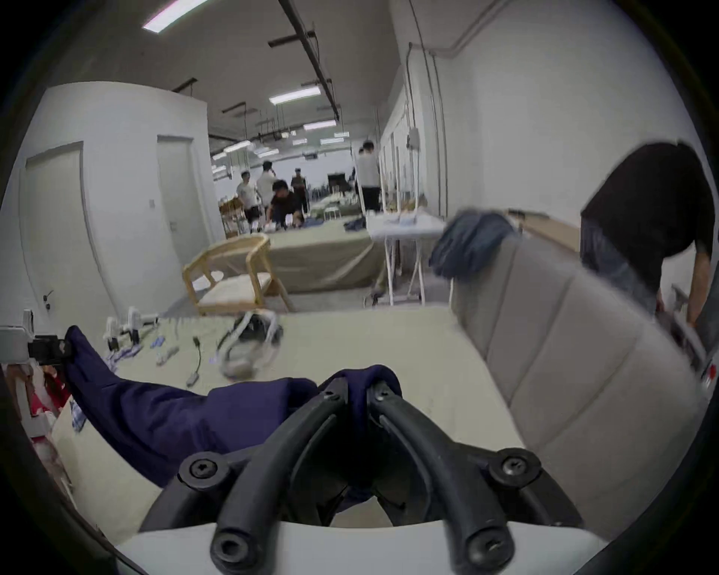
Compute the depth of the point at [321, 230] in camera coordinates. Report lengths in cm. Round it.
about 203 cm

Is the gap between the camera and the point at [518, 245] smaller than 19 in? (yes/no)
yes

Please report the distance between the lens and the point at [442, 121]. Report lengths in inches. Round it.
about 96 in

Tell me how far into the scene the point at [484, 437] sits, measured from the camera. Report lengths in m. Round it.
about 0.33 m

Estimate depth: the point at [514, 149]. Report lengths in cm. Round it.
about 141 cm

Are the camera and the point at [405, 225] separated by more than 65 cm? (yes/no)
yes

